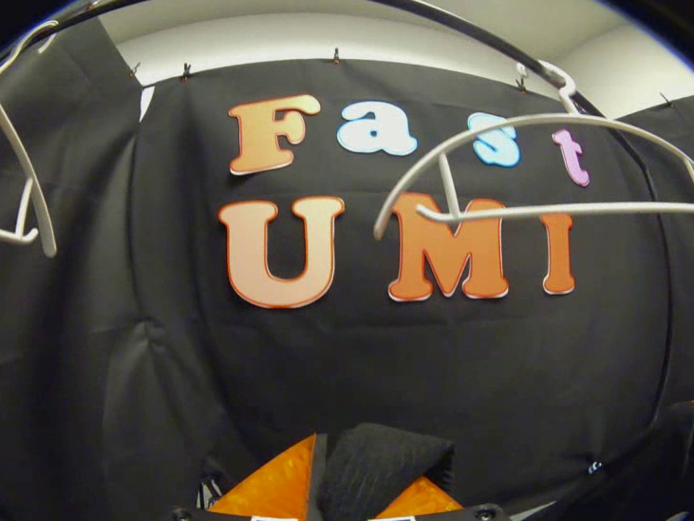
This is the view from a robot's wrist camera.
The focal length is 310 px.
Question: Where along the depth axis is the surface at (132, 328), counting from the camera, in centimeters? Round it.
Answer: Roughly 66 centimeters.

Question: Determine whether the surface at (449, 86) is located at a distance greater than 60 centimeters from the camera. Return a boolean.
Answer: True

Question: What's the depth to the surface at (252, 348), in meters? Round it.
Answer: Approximately 0.77 meters.

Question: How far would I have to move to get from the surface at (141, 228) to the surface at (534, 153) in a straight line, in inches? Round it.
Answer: The distance is about 50 inches.

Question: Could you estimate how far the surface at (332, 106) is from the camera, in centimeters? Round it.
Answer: That's 85 centimeters.

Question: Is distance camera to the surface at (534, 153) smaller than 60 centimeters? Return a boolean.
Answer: False

